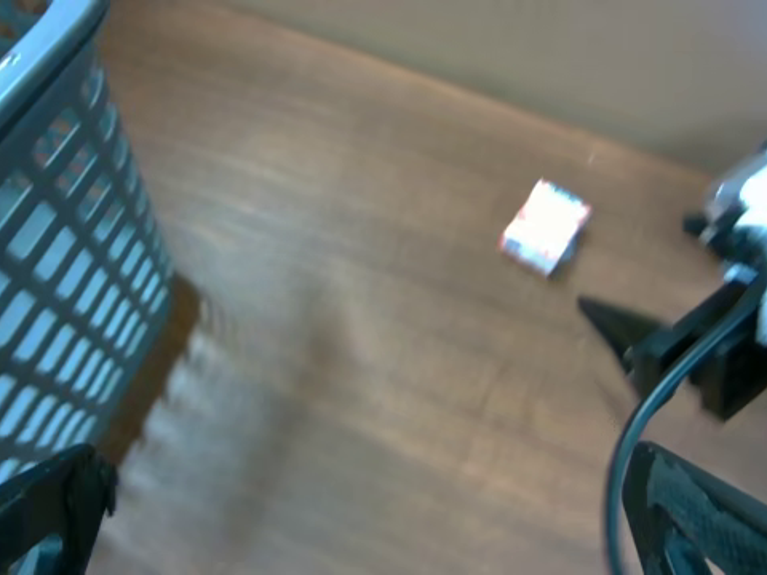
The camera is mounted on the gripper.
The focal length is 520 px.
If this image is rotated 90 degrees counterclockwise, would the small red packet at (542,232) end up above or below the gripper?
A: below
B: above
B
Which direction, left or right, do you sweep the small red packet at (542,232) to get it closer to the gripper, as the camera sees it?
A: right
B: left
B
